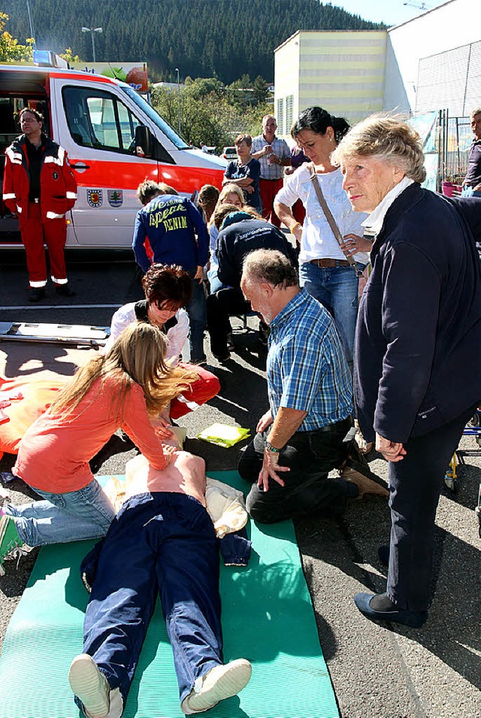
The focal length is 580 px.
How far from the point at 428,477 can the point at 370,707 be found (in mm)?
891

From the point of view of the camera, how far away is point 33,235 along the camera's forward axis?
7262 millimetres

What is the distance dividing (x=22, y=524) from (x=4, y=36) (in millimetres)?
22673

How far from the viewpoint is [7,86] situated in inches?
327

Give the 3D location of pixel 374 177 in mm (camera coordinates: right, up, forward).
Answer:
(468, 634, 2020)

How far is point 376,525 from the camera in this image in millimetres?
3195

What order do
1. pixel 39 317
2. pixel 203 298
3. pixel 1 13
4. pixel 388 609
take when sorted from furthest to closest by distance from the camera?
1. pixel 1 13
2. pixel 39 317
3. pixel 203 298
4. pixel 388 609

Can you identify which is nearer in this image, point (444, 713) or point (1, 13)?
point (444, 713)

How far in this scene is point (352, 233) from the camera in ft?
12.9

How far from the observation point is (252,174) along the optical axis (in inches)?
337

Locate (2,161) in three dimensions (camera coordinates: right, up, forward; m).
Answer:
(-3.46, 2.88, 8.44)

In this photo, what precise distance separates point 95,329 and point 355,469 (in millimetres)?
3306

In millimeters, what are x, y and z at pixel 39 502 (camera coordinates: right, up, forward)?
(-1044, -746, 3010)

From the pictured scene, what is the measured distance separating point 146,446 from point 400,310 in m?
1.53

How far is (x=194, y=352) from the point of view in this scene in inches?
208

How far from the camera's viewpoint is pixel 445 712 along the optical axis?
7.08 feet

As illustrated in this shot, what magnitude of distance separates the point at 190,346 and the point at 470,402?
11.3ft

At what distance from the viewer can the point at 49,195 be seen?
22.9ft

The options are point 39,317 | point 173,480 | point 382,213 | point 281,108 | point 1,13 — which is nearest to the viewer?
point 382,213

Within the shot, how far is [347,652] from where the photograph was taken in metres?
2.41

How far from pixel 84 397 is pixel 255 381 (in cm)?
259

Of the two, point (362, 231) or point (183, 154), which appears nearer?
point (362, 231)

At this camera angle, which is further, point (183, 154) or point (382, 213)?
point (183, 154)
